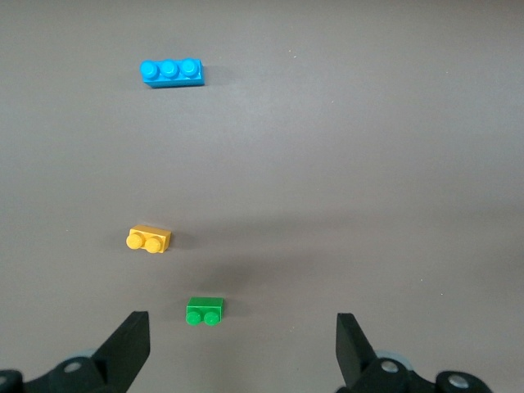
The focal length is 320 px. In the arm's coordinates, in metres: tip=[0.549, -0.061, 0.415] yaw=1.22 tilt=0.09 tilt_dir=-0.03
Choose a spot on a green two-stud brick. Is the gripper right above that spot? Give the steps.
Green two-stud brick: at (202, 309)
Spot straight below the gripper: (252, 195)
Error right in the picture ≈ -0.095 m
Error up in the picture ≈ -0.198 m
Picture right, in the arm's axes = (cos(yaw), sin(yaw)) = (cos(1.22), sin(1.22)) = (0.344, 0.939)
Picture up, in the arm's axes = (-sin(yaw), cos(yaw)) = (-0.939, 0.344)
Move = error right × picture right + error up × picture up = -0.095 × (0.344, 0.939) + (-0.198) × (-0.939, 0.344) = (0.153, -0.157) m
Goal = tip + move = (0.549, -0.061) + (0.153, -0.157) = (0.702, -0.218) m
Length of the move = √(0.153² + (-0.157)²) = 0.219 m
Lined up (within 0.02 m)? 0.219 ≥ 0.02, so no
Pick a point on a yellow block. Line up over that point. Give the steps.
Yellow block: at (151, 239)
Spot straight below the gripper: (252, 195)
Error right in the picture ≈ -0.172 m
Error up in the picture ≈ -0.063 m
Picture right, in the arm's axes = (cos(yaw), sin(yaw)) = (cos(1.22), sin(1.22)) = (0.344, 0.939)
Picture up, in the arm's axes = (-sin(yaw), cos(yaw)) = (-0.939, 0.344)
Move = error right × picture right + error up × picture up = -0.172 × (0.344, 0.939) + (-0.063) × (-0.939, 0.344) = (0.000, -0.183) m
Goal = tip + move = (0.549, -0.061) + (0.000, -0.183) = (0.549, -0.244) m
Length of the move = √(0.000² + (-0.183)²) = 0.183 m
Lined up to begin with (within 0.02 m)? 0.183 ≥ 0.02, so no
